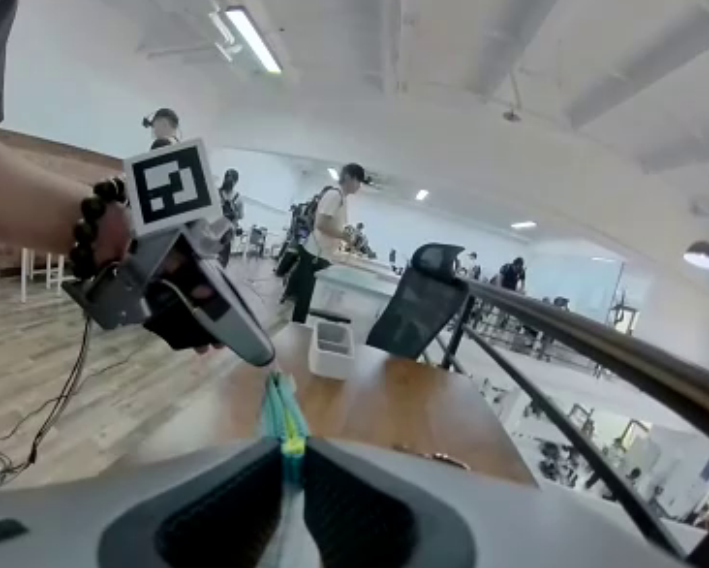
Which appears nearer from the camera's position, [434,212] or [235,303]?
[235,303]

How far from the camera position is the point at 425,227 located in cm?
504.5

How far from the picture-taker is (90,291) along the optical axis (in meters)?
0.171

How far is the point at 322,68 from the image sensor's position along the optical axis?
3571 millimetres

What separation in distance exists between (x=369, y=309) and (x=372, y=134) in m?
2.903

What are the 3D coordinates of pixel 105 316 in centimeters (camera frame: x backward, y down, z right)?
(-17.4, 2.6, -19.1)

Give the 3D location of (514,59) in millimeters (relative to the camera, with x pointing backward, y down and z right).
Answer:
(-2606, -2371, 1819)

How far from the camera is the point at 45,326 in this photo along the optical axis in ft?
4.415

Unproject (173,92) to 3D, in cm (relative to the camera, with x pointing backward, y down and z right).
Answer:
(-306.8, -269.3, -234.9)

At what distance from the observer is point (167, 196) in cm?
17.2

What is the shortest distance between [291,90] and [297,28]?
124.1 cm

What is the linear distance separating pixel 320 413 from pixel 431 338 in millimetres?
821

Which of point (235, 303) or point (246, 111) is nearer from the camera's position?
point (235, 303)

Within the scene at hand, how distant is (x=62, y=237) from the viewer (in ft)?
0.492

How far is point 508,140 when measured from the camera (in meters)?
3.801

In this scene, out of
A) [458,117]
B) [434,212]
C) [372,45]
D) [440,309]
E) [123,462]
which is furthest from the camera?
[434,212]

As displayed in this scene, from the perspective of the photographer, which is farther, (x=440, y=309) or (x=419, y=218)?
(x=419, y=218)

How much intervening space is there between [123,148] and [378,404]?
3.902m

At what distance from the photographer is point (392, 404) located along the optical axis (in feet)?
1.981

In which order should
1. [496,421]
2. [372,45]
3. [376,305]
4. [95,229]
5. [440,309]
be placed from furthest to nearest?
[372,45], [376,305], [440,309], [496,421], [95,229]

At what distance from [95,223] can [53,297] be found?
293.1 cm

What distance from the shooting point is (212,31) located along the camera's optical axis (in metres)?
2.552

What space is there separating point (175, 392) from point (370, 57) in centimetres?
415.4
